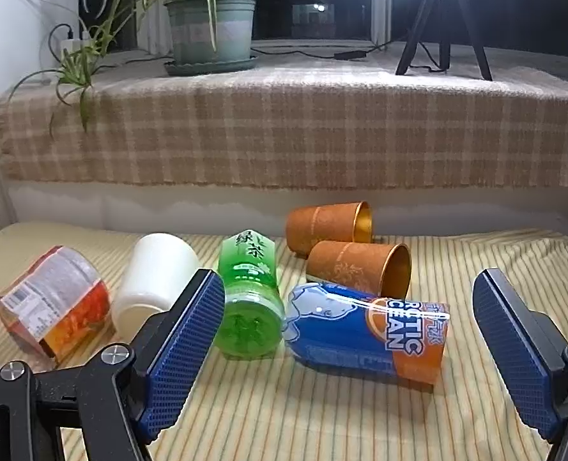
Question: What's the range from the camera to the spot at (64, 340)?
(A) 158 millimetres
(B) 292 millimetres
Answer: B

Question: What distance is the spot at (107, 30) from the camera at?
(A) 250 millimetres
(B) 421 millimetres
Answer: B

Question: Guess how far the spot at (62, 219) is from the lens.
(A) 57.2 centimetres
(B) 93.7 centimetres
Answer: A

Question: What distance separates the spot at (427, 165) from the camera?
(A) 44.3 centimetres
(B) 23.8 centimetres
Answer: A

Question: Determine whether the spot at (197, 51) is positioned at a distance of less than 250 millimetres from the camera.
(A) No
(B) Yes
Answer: A

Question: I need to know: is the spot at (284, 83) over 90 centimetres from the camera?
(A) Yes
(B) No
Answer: B

